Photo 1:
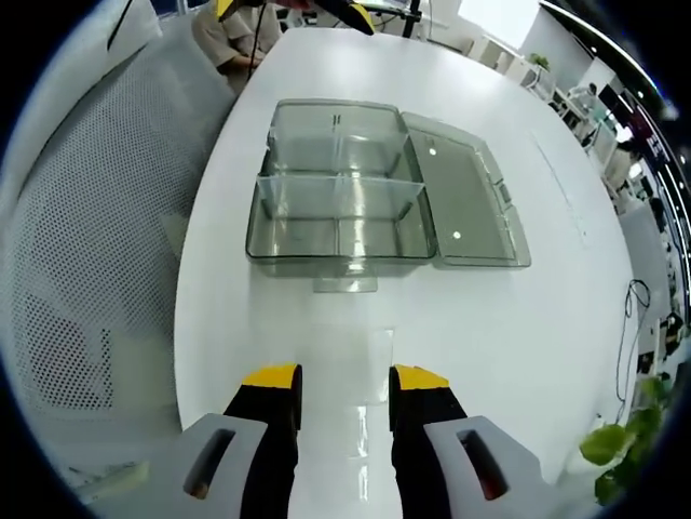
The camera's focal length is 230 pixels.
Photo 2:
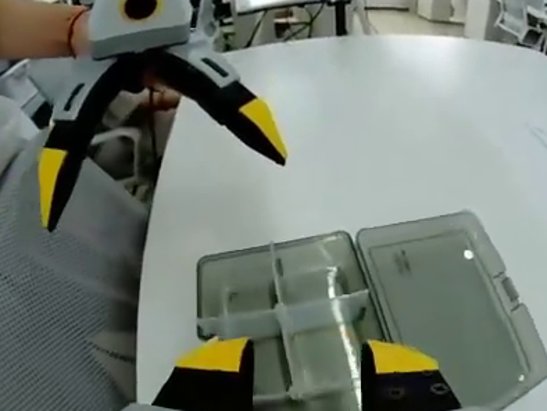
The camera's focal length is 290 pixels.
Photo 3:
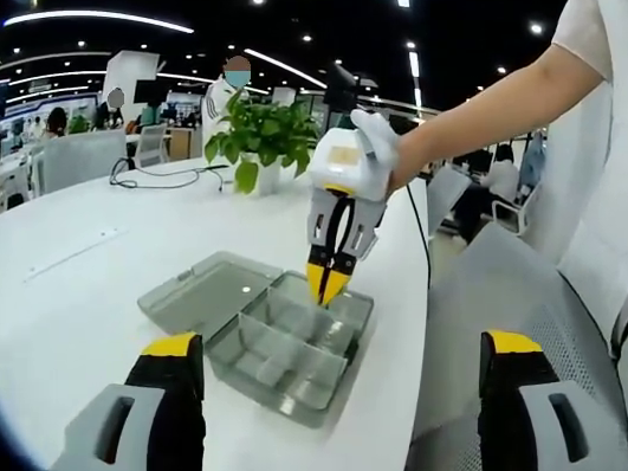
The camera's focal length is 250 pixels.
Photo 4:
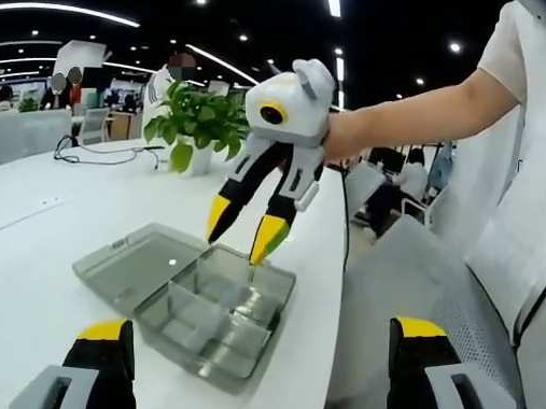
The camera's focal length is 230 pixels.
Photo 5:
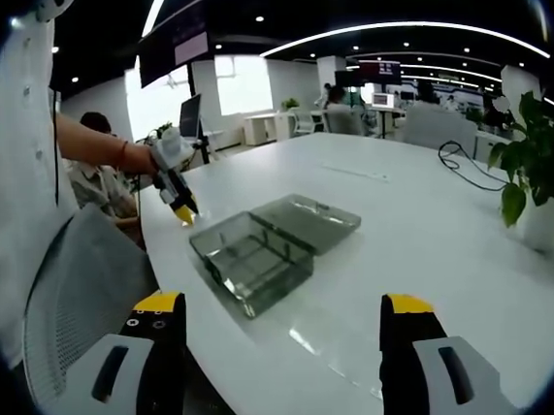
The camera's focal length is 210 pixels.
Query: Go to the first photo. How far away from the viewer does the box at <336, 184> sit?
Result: The box at <336, 184> appears at a camera distance of 14.2 centimeters.
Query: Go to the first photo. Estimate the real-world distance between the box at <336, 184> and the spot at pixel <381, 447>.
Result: The distance separating the box at <336, 184> and the spot at pixel <381, 447> is roughly 19.3 centimeters.
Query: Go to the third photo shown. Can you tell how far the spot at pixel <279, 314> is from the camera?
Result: From the lens, the spot at pixel <279, 314> is about 29.7 centimeters away.
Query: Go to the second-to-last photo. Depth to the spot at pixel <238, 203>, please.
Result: The camera sees the spot at pixel <238, 203> at a depth of 23.0 centimeters.
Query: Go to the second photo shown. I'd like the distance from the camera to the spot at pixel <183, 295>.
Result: The spot at pixel <183, 295> lies at roughly 24.3 centimeters from the camera.
